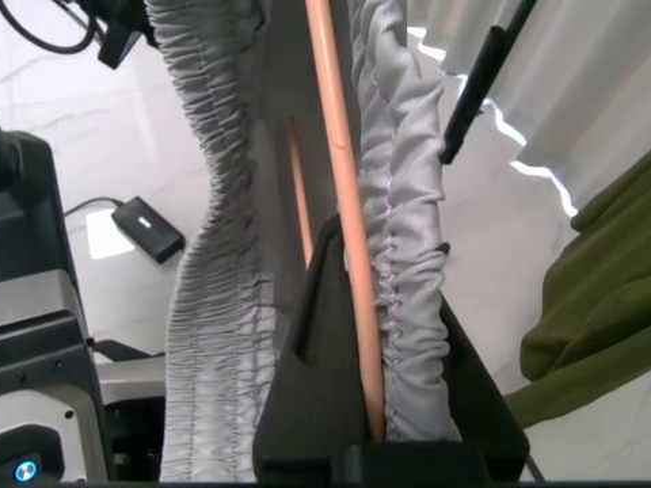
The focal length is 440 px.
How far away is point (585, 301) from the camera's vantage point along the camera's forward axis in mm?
601

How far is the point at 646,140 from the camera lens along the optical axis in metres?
1.207

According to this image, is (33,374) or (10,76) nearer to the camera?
(33,374)

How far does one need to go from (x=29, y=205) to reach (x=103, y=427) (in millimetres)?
266

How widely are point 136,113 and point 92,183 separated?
327 mm

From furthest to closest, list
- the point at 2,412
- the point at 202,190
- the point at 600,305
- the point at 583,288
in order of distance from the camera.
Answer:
the point at 202,190 → the point at 583,288 → the point at 600,305 → the point at 2,412

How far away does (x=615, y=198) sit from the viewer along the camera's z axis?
0.709 m

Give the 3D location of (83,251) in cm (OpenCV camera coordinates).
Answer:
(-66.3, 2.0, 119.3)

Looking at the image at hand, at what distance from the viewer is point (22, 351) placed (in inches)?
16.75

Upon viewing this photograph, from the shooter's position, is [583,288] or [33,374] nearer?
[33,374]

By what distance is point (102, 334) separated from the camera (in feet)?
3.563

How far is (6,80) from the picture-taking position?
4.837 ft

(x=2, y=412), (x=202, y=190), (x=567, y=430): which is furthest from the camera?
(x=202, y=190)

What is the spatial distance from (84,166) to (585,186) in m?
1.616

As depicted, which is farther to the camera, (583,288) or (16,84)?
(16,84)

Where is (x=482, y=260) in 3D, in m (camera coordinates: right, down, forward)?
(0.484, 0.051, 1.352)

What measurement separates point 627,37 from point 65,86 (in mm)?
1747

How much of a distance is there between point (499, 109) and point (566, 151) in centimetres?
34.7

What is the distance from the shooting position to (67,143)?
1.373 meters

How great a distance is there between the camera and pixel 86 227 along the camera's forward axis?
123.4 centimetres

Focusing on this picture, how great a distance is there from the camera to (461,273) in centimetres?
131.7

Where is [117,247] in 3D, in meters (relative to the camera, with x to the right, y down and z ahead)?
(-0.580, 0.008, 1.215)

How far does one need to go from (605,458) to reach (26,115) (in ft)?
6.397
